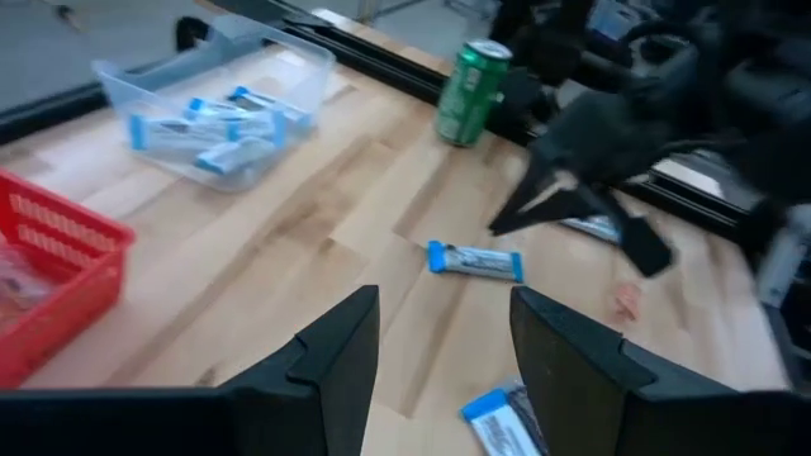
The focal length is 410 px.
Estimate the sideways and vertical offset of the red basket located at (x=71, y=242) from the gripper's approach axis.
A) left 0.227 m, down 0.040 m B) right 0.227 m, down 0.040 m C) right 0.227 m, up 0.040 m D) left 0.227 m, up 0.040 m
A)
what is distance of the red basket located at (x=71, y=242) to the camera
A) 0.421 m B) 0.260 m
B)
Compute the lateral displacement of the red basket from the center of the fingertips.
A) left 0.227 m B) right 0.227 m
A)
